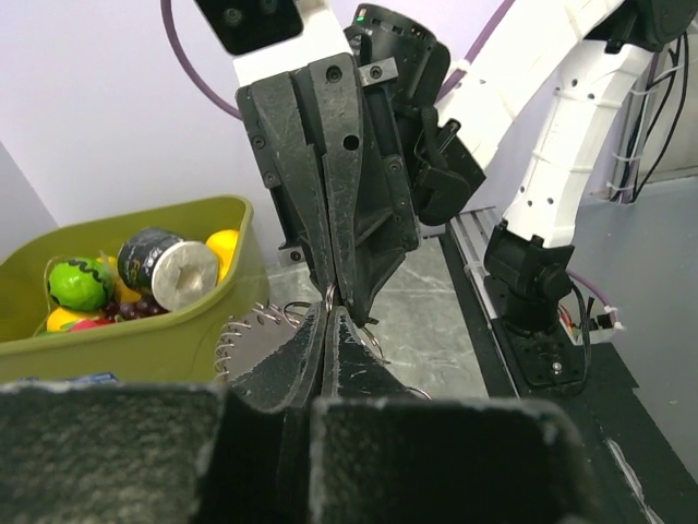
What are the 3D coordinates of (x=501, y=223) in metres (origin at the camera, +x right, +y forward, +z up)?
(0.173, 0.481, 0.047)

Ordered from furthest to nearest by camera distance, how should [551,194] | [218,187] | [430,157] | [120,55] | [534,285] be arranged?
1. [218,187]
2. [120,55]
3. [534,285]
4. [551,194]
5. [430,157]

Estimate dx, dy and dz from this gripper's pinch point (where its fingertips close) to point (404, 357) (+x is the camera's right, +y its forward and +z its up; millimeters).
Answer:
(80, 410, -104)

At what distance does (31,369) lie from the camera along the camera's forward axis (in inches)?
19.21

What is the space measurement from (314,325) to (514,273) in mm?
403

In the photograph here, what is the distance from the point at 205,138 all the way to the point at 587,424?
665mm

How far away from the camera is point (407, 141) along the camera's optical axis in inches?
11.84

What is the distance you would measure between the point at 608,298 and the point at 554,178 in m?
0.244

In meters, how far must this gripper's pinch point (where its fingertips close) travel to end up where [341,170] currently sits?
0.065

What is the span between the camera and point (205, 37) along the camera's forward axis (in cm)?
61.6

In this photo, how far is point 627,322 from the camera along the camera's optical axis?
0.531m

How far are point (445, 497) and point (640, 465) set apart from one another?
19.31 inches

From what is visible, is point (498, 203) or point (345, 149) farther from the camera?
point (498, 203)

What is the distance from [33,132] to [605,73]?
0.805 metres

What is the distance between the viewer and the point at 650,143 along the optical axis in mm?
689

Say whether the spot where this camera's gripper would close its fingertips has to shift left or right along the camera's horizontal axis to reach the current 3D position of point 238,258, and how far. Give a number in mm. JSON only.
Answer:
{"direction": "left", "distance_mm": 125}

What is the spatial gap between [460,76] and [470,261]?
395 millimetres

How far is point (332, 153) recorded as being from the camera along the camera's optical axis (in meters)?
0.182

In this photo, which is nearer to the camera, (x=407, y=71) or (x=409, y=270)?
(x=407, y=71)

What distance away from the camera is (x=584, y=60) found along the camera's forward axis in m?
0.380

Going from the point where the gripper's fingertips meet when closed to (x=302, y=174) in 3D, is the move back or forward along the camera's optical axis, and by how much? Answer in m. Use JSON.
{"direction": "forward", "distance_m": 0.034}

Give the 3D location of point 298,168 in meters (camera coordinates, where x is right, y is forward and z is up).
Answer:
(-0.021, 0.184, 0.041)

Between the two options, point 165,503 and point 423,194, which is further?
point 423,194

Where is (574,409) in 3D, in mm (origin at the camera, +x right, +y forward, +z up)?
(243, 454, -156)

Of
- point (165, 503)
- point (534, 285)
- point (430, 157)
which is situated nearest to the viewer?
point (165, 503)

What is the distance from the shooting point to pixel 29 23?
0.599 m

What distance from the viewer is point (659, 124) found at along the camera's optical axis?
0.671 meters
